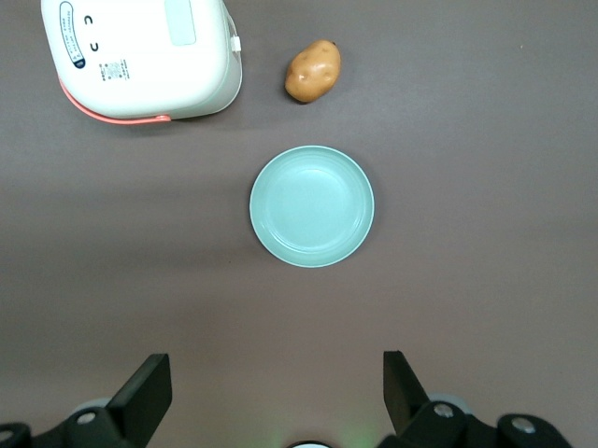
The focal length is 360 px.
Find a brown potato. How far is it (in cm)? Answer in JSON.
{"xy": [314, 70], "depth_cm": 50.0}
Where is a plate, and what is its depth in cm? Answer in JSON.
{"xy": [312, 196], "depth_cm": 58.9}
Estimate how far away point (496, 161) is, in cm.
58.4
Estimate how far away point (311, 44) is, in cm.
51.3
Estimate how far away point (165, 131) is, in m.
0.572
